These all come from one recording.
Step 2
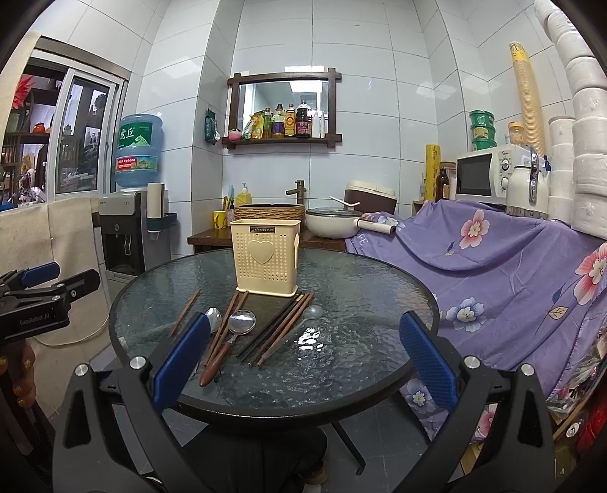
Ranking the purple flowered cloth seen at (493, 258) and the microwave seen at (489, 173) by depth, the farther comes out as the microwave.
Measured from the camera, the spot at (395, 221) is 40.1 inches away.
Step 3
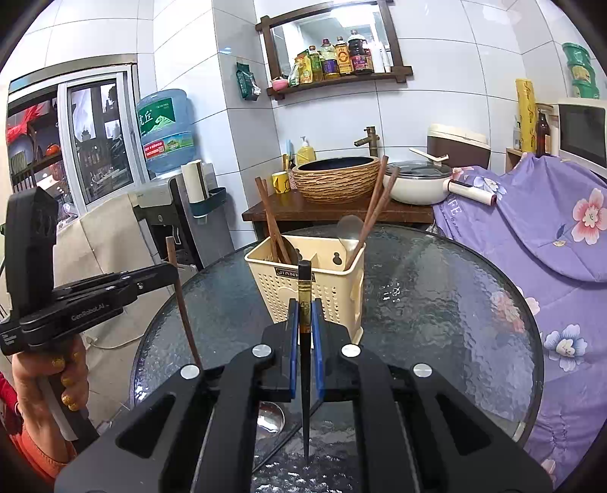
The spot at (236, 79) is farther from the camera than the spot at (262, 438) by 26.5 inches.
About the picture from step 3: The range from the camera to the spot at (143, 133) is 31.0 inches.
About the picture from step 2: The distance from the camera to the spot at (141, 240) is 37.1 inches.
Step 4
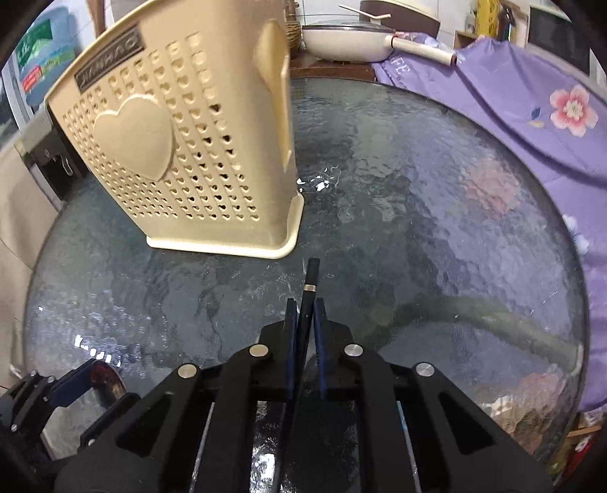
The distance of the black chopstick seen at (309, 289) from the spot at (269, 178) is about 2.4 inches.
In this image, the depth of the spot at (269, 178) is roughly 4.2 inches.
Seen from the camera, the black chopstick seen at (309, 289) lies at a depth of 5.0 inches.
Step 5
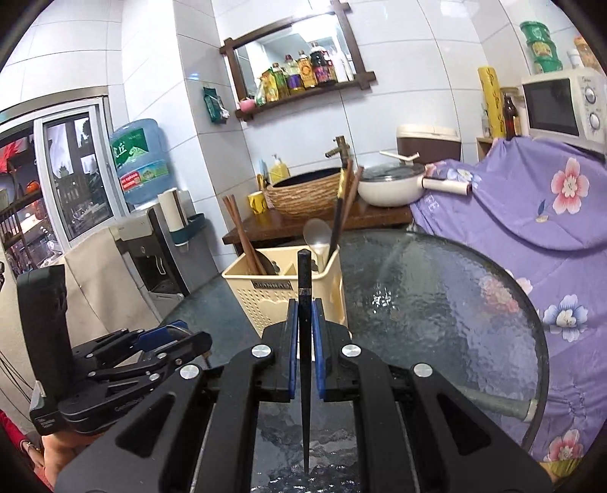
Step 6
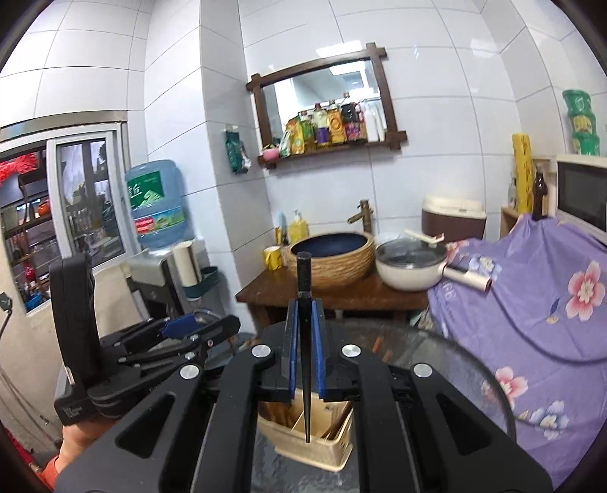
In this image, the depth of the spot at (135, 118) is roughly 36.6 inches.
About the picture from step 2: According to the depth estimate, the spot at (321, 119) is 52.2 inches from the camera.
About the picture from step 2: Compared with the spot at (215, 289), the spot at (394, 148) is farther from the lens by 33.4 inches.
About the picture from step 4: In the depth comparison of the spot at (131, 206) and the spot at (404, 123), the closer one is the spot at (131, 206).
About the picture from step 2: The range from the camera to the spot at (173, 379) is 2.7 inches.
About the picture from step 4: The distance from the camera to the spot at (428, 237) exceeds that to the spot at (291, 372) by 3.4 inches.
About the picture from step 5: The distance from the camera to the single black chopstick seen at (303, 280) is 4.7 inches.
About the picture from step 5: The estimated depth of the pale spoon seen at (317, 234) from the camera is 11.3 inches.
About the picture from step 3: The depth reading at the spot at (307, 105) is 44.1 inches.
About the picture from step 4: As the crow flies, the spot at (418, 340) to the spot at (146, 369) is 6.9 inches.
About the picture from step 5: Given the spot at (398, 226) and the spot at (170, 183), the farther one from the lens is the spot at (170, 183).
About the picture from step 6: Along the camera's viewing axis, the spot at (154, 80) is 34.9 inches out.
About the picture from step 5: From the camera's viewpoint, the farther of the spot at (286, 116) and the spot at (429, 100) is the spot at (286, 116).
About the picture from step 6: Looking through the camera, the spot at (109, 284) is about 33.0 inches away.
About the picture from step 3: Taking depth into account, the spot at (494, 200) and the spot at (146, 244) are 60.1 inches apart.
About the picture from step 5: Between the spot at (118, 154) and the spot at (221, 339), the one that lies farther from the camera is the spot at (118, 154).
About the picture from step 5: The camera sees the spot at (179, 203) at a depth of 34.0 inches.
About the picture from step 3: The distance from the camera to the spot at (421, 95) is 34.3 inches.
